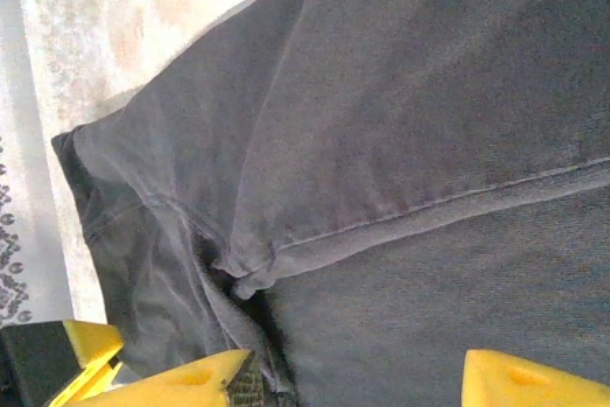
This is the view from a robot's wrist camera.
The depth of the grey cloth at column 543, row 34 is 156 millimeters.
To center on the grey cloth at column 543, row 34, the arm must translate right.
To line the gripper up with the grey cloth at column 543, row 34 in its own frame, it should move 54 millimeters right and 41 millimeters up.
